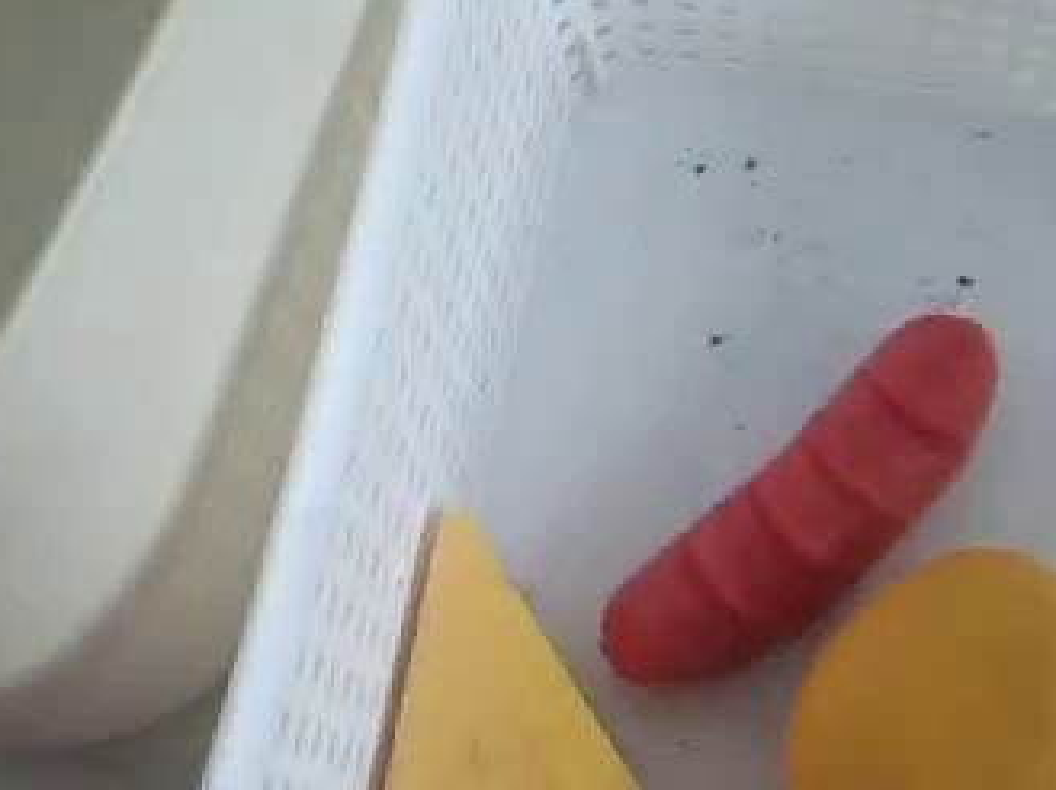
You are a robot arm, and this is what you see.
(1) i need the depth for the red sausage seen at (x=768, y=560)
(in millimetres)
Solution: 282mm or so.
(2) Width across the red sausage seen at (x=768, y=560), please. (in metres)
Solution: 0.026m
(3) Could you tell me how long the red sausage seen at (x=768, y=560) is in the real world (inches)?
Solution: Around 3.6in, longest side.
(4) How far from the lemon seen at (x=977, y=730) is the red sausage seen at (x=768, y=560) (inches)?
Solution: I get 2.2in.
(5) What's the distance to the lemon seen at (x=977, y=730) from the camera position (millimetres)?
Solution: Approximately 245mm.
